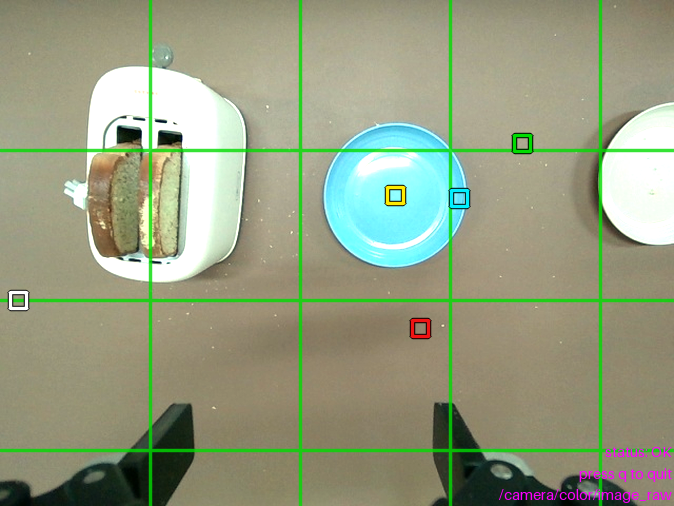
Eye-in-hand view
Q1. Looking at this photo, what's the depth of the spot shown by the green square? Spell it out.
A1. Twenty-three inches

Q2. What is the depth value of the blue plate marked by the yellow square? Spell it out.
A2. Twenty-three inches

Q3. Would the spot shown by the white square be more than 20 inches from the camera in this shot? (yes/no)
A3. Yes

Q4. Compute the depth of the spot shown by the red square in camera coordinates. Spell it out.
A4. Twenty-five inches

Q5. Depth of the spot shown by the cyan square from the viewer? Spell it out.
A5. Twenty-three inches

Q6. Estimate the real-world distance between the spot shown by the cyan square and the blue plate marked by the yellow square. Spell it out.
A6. Four inches

